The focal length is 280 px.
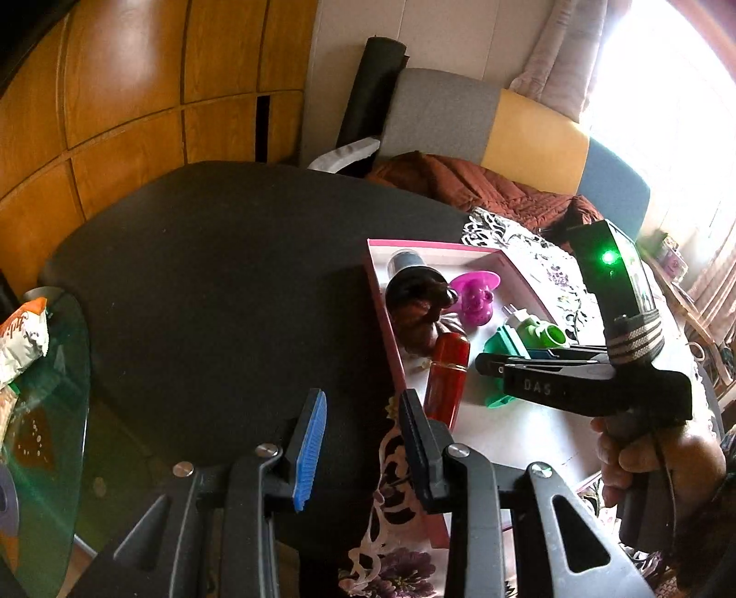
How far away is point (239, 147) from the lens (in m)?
0.852

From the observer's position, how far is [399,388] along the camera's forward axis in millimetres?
195

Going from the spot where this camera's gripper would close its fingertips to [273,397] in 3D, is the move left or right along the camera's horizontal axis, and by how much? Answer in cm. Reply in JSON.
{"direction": "left", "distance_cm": 6.6}

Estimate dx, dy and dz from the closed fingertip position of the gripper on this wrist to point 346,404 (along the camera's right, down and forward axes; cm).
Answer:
(-1.1, 2.7, 7.4)

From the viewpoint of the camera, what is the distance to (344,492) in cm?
16.0

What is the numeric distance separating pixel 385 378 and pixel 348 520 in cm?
11.3

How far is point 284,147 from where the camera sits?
1.106 m

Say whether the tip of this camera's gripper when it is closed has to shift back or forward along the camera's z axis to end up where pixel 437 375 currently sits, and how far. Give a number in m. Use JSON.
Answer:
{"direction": "forward", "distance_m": 0.052}

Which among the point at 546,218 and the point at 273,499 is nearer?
the point at 273,499

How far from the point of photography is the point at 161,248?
12.18 inches

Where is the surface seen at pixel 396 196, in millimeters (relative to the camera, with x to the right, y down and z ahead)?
(64, -230, 481)

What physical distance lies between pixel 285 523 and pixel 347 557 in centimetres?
4.5

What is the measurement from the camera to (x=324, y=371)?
22.2 cm

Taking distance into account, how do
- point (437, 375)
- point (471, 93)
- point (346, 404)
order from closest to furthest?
1. point (437, 375)
2. point (346, 404)
3. point (471, 93)

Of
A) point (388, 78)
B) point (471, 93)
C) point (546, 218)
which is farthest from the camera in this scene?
point (388, 78)

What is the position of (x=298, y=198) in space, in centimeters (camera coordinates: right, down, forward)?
(-10.5, -20.4, 43.0)

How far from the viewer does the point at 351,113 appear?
0.914m

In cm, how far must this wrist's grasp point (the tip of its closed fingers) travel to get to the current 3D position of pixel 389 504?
8.7

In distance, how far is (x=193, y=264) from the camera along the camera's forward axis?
0.963 feet

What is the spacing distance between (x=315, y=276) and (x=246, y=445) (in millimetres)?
188

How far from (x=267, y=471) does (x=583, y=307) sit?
0.464 meters

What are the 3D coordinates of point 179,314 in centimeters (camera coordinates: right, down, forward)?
(-18.2, -0.7, 24.1)

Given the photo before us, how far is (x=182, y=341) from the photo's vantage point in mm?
221

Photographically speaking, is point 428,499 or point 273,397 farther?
point 273,397

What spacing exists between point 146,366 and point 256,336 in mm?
110

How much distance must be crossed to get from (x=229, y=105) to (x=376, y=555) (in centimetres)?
114.2
